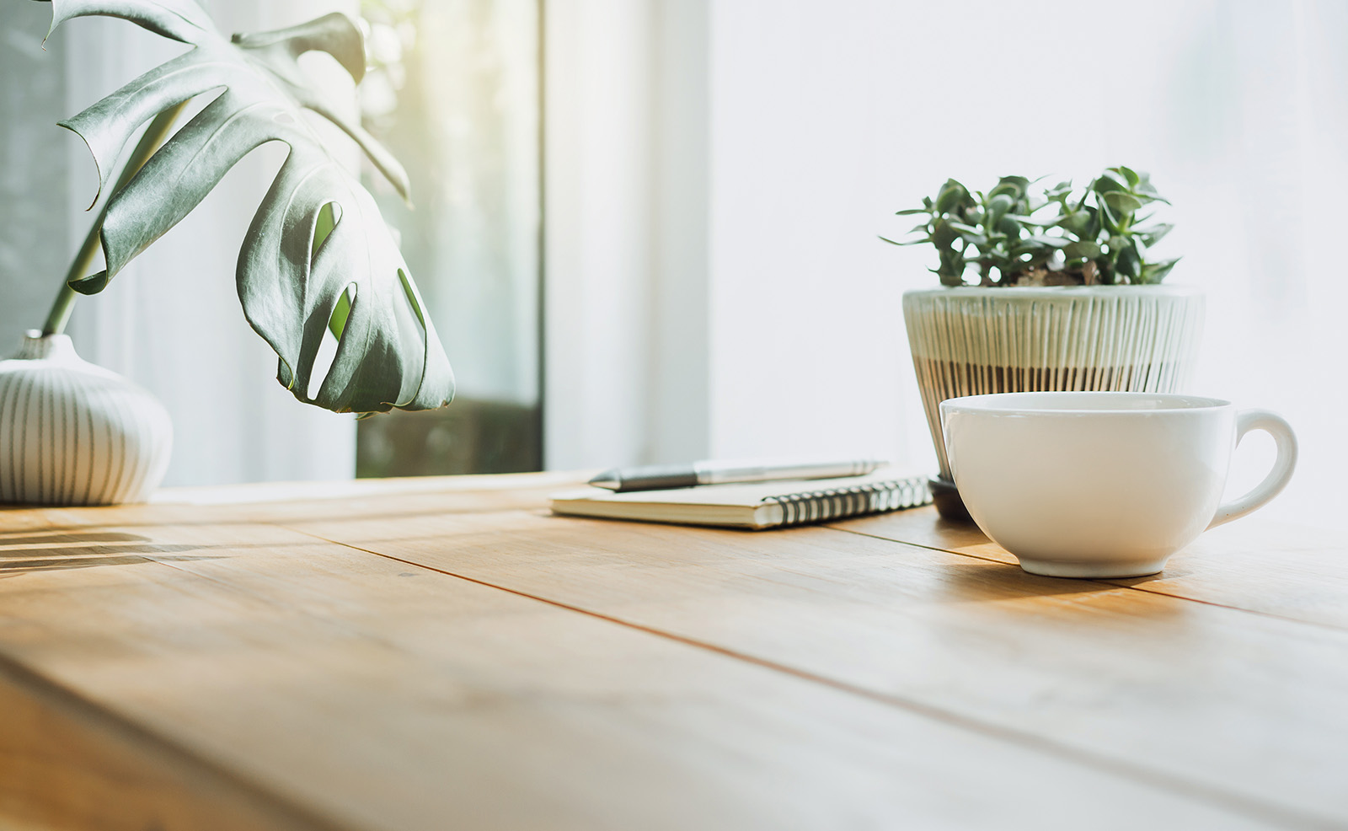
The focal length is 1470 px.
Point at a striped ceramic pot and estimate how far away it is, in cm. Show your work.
Position in the image: (1046, 345)
Endpoints: (914, 364), (1200, 321)
Apparent size = sqrt((1200 - 914)^2 + (364 - 321)^2) = 289 px
True size: about 11.6 cm
Depth = focal length * true size / apparent size = 1470 * 11.6 / 289 = 59.0 cm
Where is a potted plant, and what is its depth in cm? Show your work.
Position in the image: (1046, 297)
Endpoints: (909, 337), (1173, 260)
Apparent size = sqrt((1173 - 909)^2 + (337 - 260)^2) = 275 px
True size: about 11.2 cm
Depth = focal length * true size / apparent size = 1470 * 11.2 / 275 = 59.9 cm
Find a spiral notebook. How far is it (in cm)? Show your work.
Position in the image: (754, 501)
Endpoints: (554, 509), (929, 493)
Apparent size = sqrt((929 - 554)^2 + (509 - 493)^2) = 375 px
True size: about 15.9 cm
Depth = focal length * true size / apparent size = 1470 * 15.9 / 375 = 62.3 cm
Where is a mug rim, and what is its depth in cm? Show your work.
Position in the image: (1095, 395)
Endpoints: (941, 404), (1230, 404)
Apparent size = 1230 - 941 = 289 px
True size: about 10.6 cm
Depth = focal length * true size / apparent size = 1470 * 10.6 / 289 = 53.9 cm
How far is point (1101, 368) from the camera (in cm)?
58.9
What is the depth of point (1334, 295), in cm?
83.7
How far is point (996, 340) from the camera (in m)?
0.598
